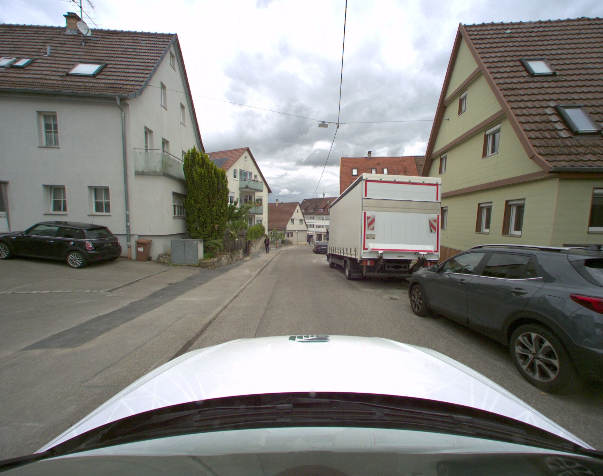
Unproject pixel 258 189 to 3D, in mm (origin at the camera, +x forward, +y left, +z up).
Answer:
(29754, 5165, 5705)

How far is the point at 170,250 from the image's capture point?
11.8 m

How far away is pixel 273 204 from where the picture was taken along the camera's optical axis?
63727 mm

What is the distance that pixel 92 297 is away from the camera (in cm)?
613

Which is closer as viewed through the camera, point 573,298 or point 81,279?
point 573,298

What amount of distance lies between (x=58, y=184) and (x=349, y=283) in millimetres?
12373

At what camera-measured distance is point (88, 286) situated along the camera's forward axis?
696 centimetres

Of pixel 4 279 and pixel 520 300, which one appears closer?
pixel 520 300

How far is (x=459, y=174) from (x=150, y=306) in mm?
12648

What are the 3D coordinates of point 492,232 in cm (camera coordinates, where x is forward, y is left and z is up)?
(887, -688, 18)

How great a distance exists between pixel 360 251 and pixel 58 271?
9.59 metres

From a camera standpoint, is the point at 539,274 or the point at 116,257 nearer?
the point at 539,274

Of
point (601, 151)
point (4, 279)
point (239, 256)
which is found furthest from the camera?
point (239, 256)

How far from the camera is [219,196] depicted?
12.9 metres

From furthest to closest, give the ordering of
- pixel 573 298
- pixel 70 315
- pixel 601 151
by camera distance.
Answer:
pixel 601 151
pixel 70 315
pixel 573 298

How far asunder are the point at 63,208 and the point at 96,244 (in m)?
5.26

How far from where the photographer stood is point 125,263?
394 inches

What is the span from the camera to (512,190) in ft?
26.2

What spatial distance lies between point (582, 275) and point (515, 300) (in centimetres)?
64

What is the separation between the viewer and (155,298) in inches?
248

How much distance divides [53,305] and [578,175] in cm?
1270

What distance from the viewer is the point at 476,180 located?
985 centimetres

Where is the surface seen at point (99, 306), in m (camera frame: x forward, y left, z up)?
(5.44, 4.37, -1.47)
